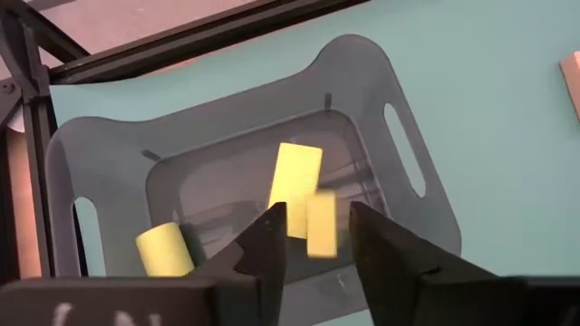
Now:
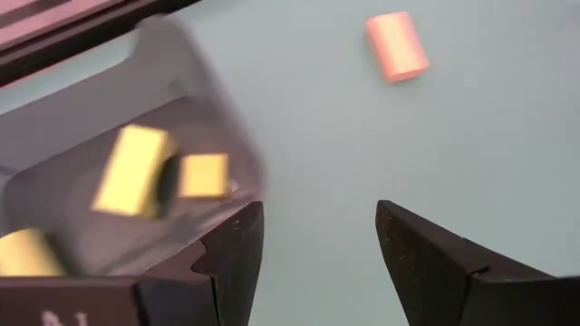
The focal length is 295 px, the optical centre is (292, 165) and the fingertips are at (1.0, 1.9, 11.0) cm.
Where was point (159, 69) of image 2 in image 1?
[326, 84]
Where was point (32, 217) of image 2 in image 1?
[170, 209]
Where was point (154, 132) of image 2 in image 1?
[309, 152]
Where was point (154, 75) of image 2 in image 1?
[318, 90]
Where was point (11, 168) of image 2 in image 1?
[157, 154]
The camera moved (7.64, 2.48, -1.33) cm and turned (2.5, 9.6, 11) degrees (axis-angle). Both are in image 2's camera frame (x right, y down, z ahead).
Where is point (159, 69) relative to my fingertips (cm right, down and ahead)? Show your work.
Match in image 1: (326, 84)
Lens distortion: small
Corrected for the turn = (326, 84) rotated by (-2.5, -9.6, -11) degrees = (262, 97)
Parallax in x = 262 - 159 = 103 px
Pixels from centre = 262 - 292 = -30 px
Depth = (focal length * move right - pixels from centre * move ahead) / parallax = (295 * 7.64 - (-30) * (-1.33)) / 103 = (2253.8 - 39.9) / 103 = 2213.9 / 103 = 21.5 cm
Right of the camera = (x - centre x) * depth / focal length = (159 - 292) * 21.5 / 295 = -9.7 cm
Down from the camera = (y - centre y) * depth / focal length = (69 - 165) * 21.5 / 295 = -7.0 cm
From the fingertips = (right, down, depth) - fingertips = (-9.7, -7.0, 21.5) - (1.0, 1.9, 11.0) = (-10.7, -8.9, 10.5) cm
If I closed now, would that point be between the fingertips? no
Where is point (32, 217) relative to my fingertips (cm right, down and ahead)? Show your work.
Match in image 1: (170, 209)
Lens distortion: small
Corrected for the turn = (170, 209) rotated by (-2.5, -9.6, -11) degrees = (119, 256)
Parallax in x = 119 - 32 = 87 px
Pixels from centre = 119 - 292 = -173 px
Depth = (focal length * move right - pixels from centre * move ahead) / parallax = (295 * 7.64 - (-173) * (-1.33)) / 87 = (2253.8 - 230.09) / 87 = 2023.71 / 87 = 23.3 cm
Right of the camera: about -20.9 cm
Down from the camera: about 4.2 cm
From the fingertips = (right, down, depth) - fingertips = (-20.9, 4.2, 23.3) - (1.0, 1.9, 11.0) = (-21.9, 2.3, 12.3) cm
If I closed now, would that point be between the fingertips? no
